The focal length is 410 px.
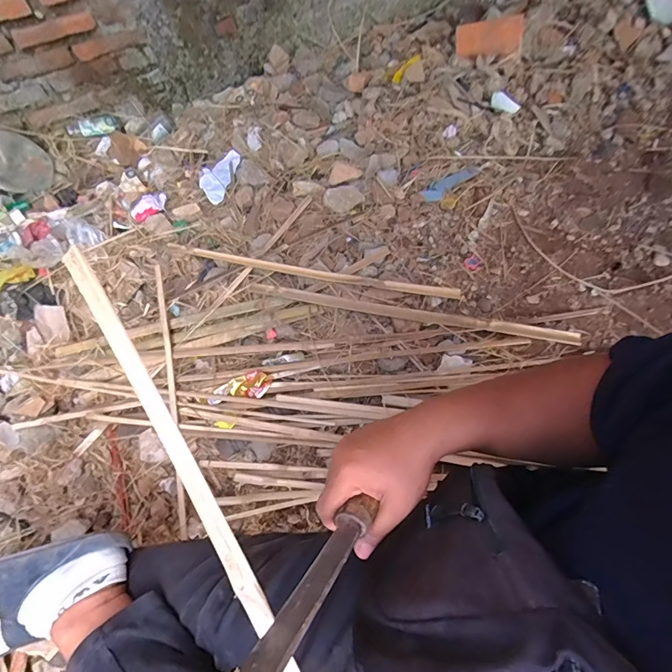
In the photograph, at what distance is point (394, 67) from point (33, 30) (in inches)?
41.36

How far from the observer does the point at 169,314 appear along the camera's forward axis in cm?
98.3

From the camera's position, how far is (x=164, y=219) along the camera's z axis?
1113mm

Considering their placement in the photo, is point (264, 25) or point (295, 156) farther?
point (264, 25)

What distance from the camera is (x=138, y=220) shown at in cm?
111.7

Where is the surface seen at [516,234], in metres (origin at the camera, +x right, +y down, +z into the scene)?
(0.458, -0.258, 1.044)

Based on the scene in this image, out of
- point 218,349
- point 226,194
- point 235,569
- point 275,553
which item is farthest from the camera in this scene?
point 226,194

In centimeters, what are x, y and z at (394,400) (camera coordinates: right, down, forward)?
(12.2, 13.5, 85.4)

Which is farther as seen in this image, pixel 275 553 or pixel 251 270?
pixel 251 270

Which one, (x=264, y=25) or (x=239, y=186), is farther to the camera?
(x=264, y=25)

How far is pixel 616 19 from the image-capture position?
4.657 ft

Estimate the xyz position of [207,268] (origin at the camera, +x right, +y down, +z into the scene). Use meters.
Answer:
(-0.323, -0.169, 1.031)

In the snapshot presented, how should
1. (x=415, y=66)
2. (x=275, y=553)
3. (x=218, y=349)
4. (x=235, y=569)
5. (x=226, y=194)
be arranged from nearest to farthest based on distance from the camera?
(x=235, y=569), (x=275, y=553), (x=218, y=349), (x=226, y=194), (x=415, y=66)

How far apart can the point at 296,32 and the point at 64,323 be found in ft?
3.916

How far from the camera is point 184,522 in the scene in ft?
2.534

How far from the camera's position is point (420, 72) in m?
1.305

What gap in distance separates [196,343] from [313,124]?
29.95 inches

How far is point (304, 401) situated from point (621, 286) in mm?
758

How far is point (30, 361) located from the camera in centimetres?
96.1

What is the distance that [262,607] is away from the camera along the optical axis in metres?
0.297

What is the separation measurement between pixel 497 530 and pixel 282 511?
0.597m

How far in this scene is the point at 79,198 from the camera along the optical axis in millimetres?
1204

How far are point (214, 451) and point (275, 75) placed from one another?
4.055 ft
